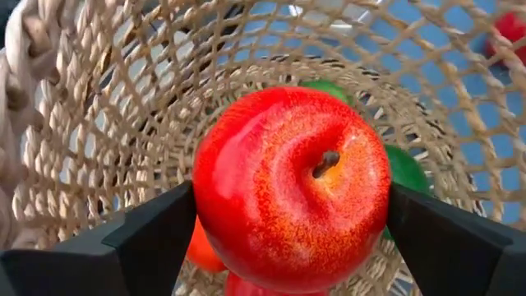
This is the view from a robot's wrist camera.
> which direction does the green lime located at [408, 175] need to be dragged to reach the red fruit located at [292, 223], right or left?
left
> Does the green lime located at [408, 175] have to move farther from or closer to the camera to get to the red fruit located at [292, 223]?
closer
